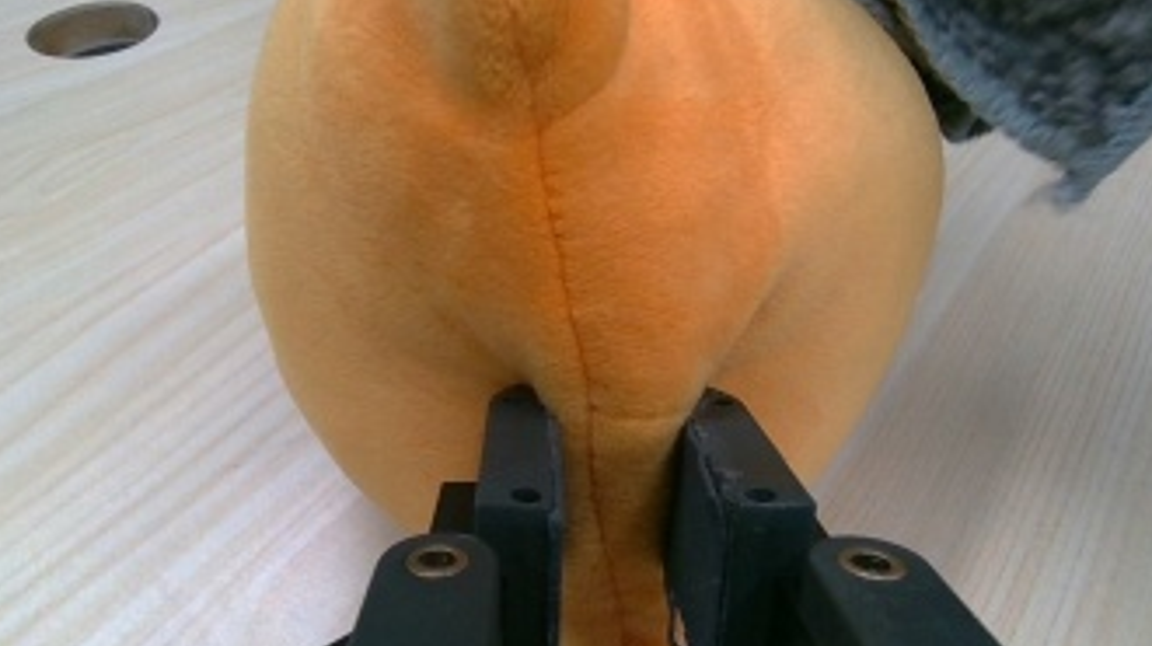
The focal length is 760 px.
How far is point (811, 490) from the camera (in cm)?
17.5
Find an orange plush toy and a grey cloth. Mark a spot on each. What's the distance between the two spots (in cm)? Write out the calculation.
Orange plush toy: at (591, 235), depth: about 7.8 cm
Grey cloth: at (1076, 57), depth: about 11.9 cm
Offset across the image: about 8.8 cm
Depth offset = 11.9 - 7.8 = 4.1 cm
Straight-line distance = sqrt(offset across the image^2 + depth offset^2) = sqrt(8.8^2 + 4.1^2) = 9.7 cm
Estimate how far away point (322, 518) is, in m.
0.17
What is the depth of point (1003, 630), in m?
0.15
